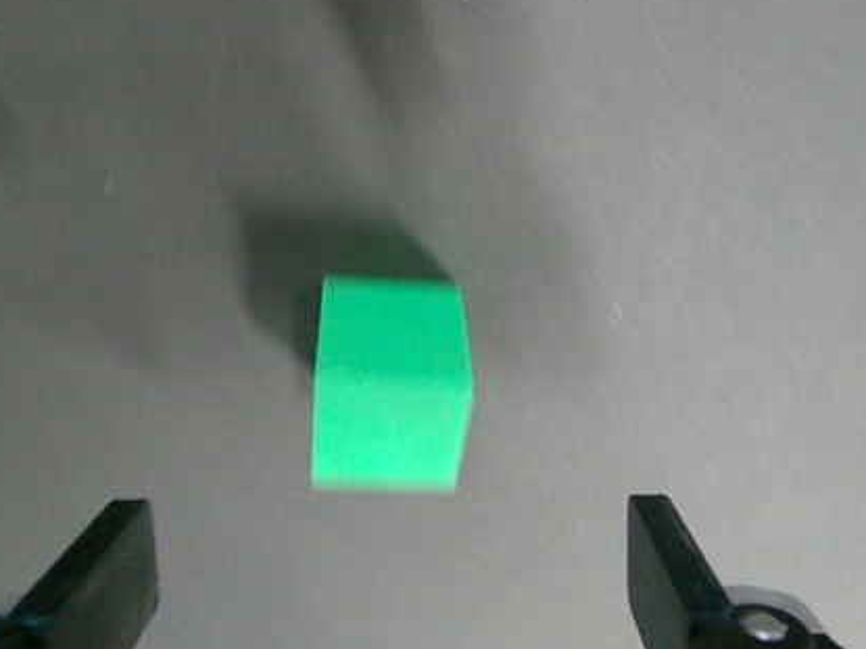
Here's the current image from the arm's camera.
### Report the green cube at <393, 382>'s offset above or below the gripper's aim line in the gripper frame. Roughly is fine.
0.03 m up

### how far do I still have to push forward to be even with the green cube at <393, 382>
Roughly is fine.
about 0.02 m

